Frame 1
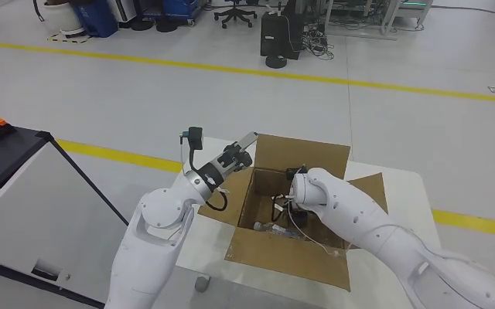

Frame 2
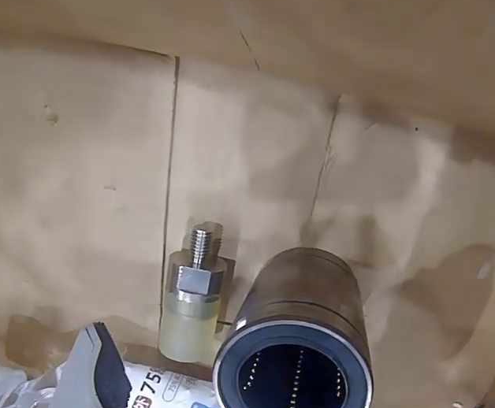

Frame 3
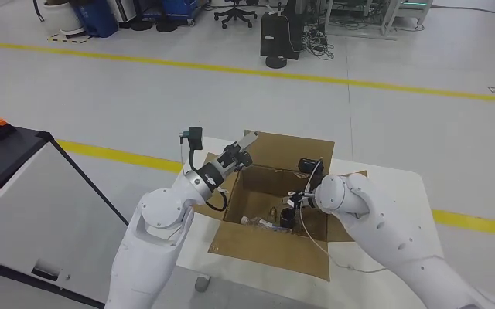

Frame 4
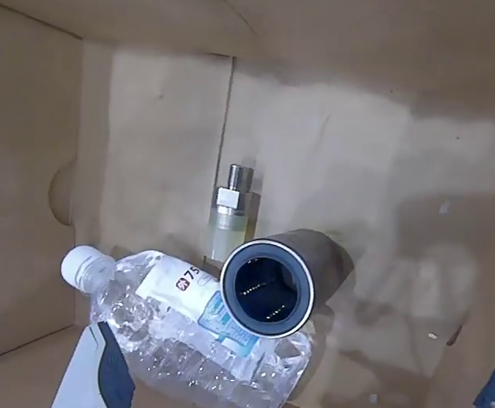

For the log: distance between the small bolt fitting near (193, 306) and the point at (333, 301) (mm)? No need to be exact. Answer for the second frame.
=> Measured in 3D, the distance from the small bolt fitting near (193, 306) to the point at (333, 301) is 69 mm.
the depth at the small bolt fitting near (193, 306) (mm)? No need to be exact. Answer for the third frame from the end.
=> From the lens, the small bolt fitting near (193, 306) is about 165 mm away.
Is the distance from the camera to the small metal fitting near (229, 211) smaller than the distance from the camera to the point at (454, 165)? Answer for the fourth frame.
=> No.
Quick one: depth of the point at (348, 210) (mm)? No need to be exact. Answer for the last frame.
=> From the look of it, the point at (348, 210) is 242 mm from the camera.
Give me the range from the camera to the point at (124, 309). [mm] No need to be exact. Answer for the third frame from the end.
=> The distance from the camera to the point at (124, 309) is 191 mm.
